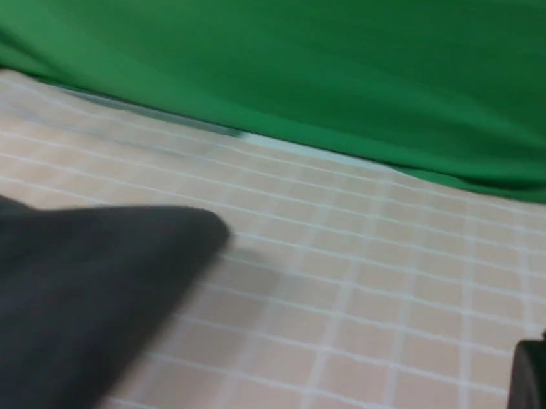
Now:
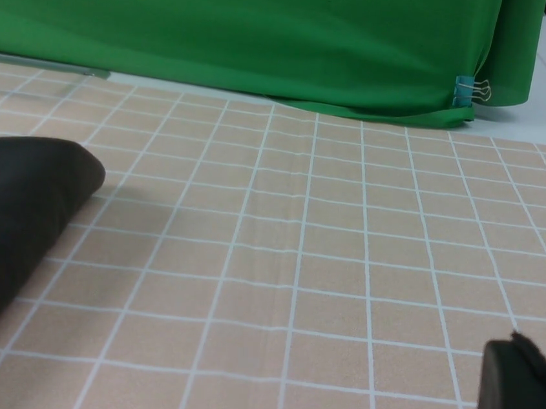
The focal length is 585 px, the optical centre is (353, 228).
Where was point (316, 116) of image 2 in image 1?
[430, 186]
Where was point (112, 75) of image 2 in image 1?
[248, 136]
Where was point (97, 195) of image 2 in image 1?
[221, 255]
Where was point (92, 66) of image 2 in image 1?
[231, 127]
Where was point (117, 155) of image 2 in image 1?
[244, 216]
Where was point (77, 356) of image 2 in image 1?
out of view
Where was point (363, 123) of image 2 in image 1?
[474, 195]
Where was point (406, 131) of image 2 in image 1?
[517, 206]
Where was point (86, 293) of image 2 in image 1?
[205, 350]
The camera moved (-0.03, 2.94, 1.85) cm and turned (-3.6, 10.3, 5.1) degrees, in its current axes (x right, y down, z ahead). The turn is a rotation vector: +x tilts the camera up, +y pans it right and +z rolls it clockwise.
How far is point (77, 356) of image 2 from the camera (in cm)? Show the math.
In image 1: out of view, so can't triangulate
Estimated depth ≈ 30.7 cm
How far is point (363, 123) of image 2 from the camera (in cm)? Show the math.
In image 1: (474, 195)
Lens distortion: small
With the camera's turn undone = (474, 195) rotated by (3.6, -10.3, -5.1) degrees = (363, 153)
Parallax in y = 153 - 123 = 30 px
Pixels from centre = 153 - 228 = -75 px
Depth = (focal length · move down - pixels from centre · move ahead) / parallax = (585 · 2.94 - (-75) · 1.85) / 30 = (1719.9 - (-138.75)) / 30 = 1858.65 / 30 = 62.0 cm
